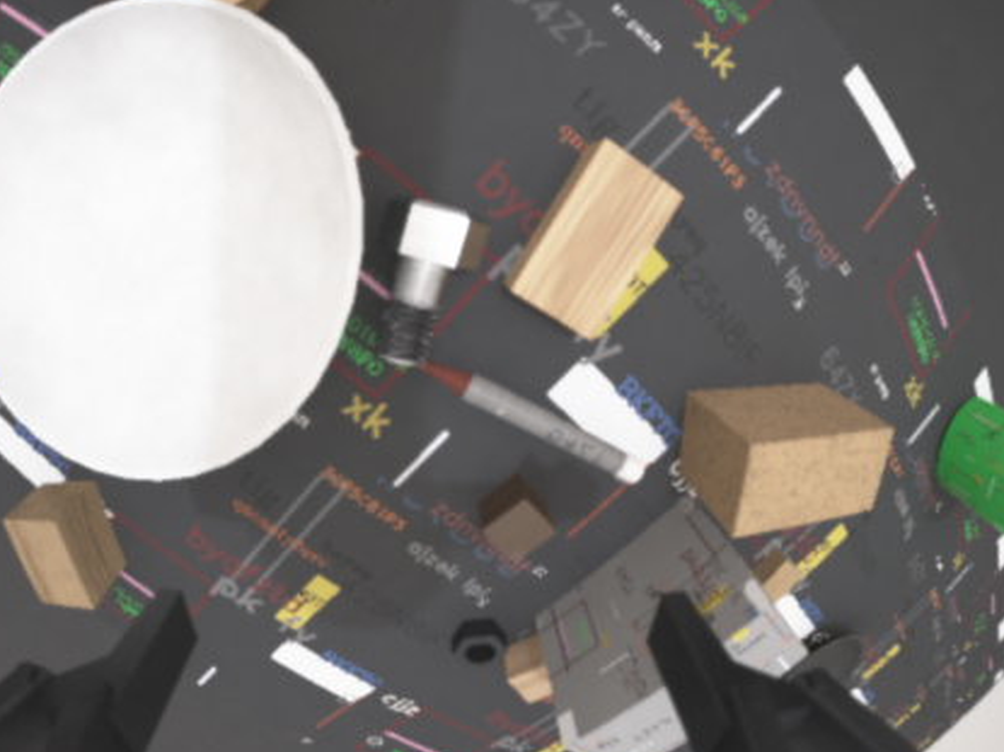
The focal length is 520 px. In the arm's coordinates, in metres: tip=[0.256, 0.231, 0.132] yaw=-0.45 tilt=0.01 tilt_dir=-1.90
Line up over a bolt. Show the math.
Bolt: pixel (422, 272)
Spot straight below the gripper: (426, 404)
Gap right in the picture ≈ -0.001 m
Gap up in the picture ≈ 0.056 m
Picture right, in the arm's axes = (cos(yaw), sin(yaw)) = (cos(-0.45), sin(-0.45)) = (0.900, -0.435)
Picture up, in the arm's axes = (-sin(yaw), cos(yaw)) = (0.435, 0.900)
Move = gap right · picture right + gap up · picture up = -0.001 · (0.900, -0.435) + 0.056 · (0.435, 0.900) = (0.023, 0.051) m
New position = tip + move = (0.256, 0.231) + (0.023, 0.051) = (0.279, 0.282) m
Length of the move = √(0.023² + 0.051²) = 0.056 m
Already lined up (within 0.02 m)? 0.056 ≥ 0.02, so no
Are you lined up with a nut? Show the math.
Nut: pixel (480, 654)
Spot straight below the gripper: (426, 404)
Gap right in the picture ≈ 0.028 m
Gap up in the picture ≈ -0.140 m
Picture right, in the arm's axes = (cos(yaw), sin(yaw)) = (cos(-0.45), sin(-0.45)) = (0.900, -0.435)
Picture up, in the arm's axes = (-sin(yaw), cos(yaw)) = (0.435, 0.900)
Move = gap right · picture right + gap up · picture up = 0.028 · (0.900, -0.435) + (-0.140) · (0.435, 0.900) = (-0.036, -0.138) m
New position = tip + move = (0.256, 0.231) + (-0.036, -0.138) = (0.220, 0.093) m
Length of the move = √((-0.036)² + (-0.138)²) = 0.143 m
Lined up (within 0.02 m)? 0.143 ≥ 0.02, so no
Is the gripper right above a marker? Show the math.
Marker: pixel (538, 421)
Spot straight below the gripper: (426, 404)
Gap right in the picture ≈ 0.044 m
Gap up in the picture ≈ -0.003 m
Picture right, in the arm's axes = (cos(yaw), sin(yaw)) = (cos(-0.45), sin(-0.45)) = (0.900, -0.435)
Picture up, in the arm's axes = (-sin(yaw), cos(yaw)) = (0.435, 0.900)
Move = gap right · picture right + gap up · picture up = 0.044 · (0.900, -0.435) + (-0.003) · (0.435, 0.900) = (0.038, -0.022) m
New position = tip + move = (0.256, 0.231) + (0.038, -0.022) = (0.294, 0.209) m
Length of the move = √(0.038² + (-0.022)²) = 0.044 m
Lined up (within 0.02 m)? 0.044 ≥ 0.02, so no
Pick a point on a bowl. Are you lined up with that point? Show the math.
Bowl: pixel (158, 235)
Spot straight below the gripper: (426, 404)
Gap right in the picture ≈ -0.107 m
Gap up in the picture ≈ 0.075 m
Picture right, in the arm's axes = (cos(yaw), sin(yaw)) = (cos(-0.45), sin(-0.45)) = (0.900, -0.435)
Picture up, in the arm's axes = (-sin(yaw), cos(yaw)) = (0.435, 0.900)
Move = gap right · picture right + gap up · picture up = -0.107 · (0.900, -0.435) + 0.075 · (0.435, 0.900) = (-0.064, 0.114) m
New position = tip + move = (0.256, 0.231) + (-0.064, 0.114) = (0.192, 0.345) m
Length of the move = √((-0.064)² + 0.114²) = 0.131 m
Lined up (within 0.02 m)? 0.131 ≥ 0.02, so no
